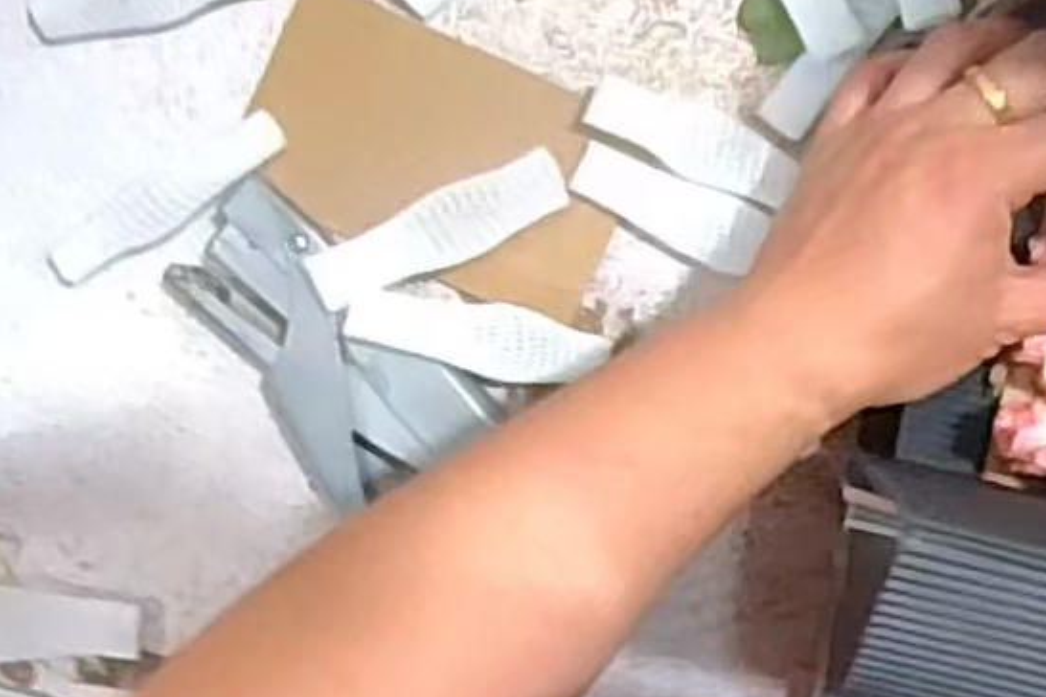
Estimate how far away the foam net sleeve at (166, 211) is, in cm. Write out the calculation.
Endpoints: (51, 272), (282, 129)
Real size: about 9.7 cm
Size in the image = sqrt((282 - 51)^2 + (272 - 129)^2) = 272 px
Focal length: about 1350 px
Distance = focal length * real size / size in the image = 1350 * 9.7 / 272 = 48.1 cm
